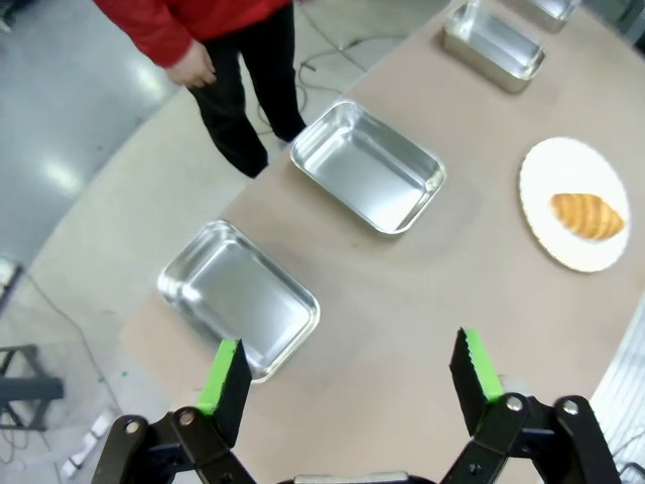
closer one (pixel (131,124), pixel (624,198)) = pixel (624,198)
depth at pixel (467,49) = 52.3 cm
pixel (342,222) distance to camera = 48.9 cm
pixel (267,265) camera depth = 46.2 cm
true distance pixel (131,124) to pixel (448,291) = 175.0 cm
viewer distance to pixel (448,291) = 46.0 cm
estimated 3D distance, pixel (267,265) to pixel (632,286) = 58.2 cm
